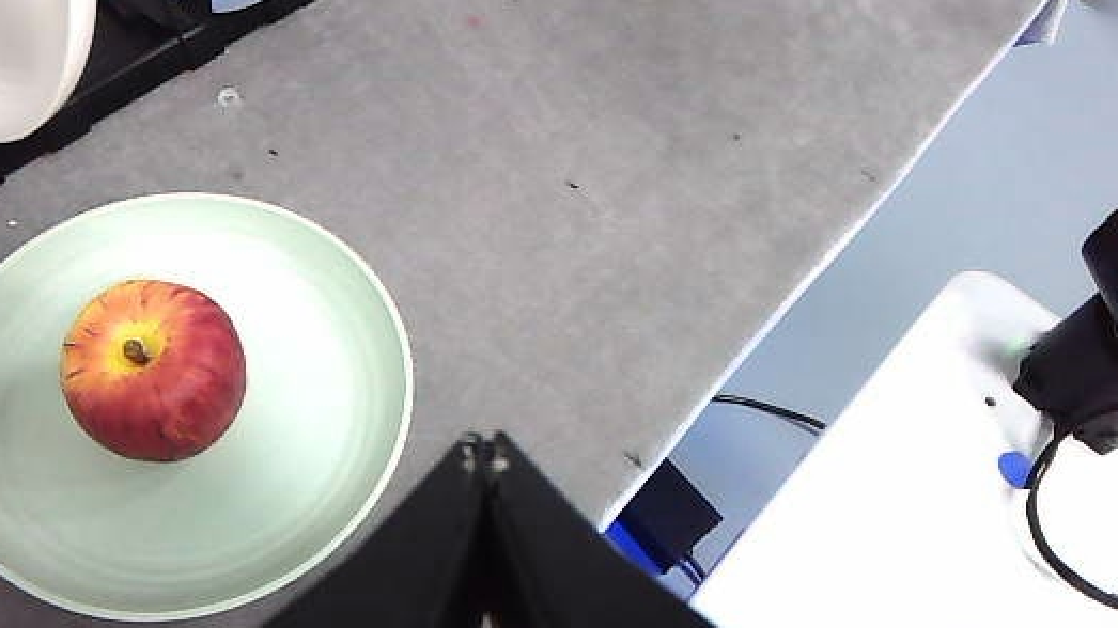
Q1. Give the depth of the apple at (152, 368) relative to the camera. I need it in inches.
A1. 14.8 in.

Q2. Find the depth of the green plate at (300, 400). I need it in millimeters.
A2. 441 mm.

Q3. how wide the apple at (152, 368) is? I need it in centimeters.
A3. 6.8 cm.

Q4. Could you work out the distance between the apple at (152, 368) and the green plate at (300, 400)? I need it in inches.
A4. 3.2 in.

